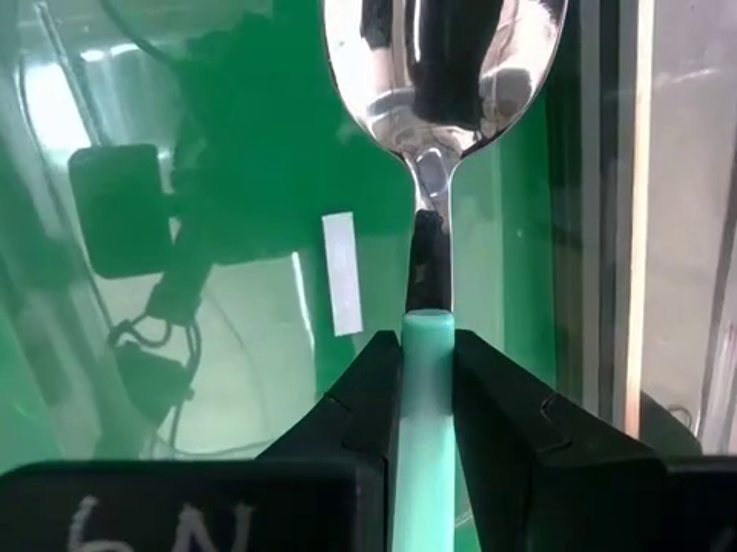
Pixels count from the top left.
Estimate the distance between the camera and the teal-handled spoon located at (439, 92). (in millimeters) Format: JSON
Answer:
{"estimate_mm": 103}
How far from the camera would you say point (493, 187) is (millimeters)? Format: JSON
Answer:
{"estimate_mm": 166}
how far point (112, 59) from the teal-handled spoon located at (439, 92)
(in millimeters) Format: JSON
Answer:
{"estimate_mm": 88}
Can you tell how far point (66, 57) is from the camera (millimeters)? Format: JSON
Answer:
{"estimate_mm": 128}
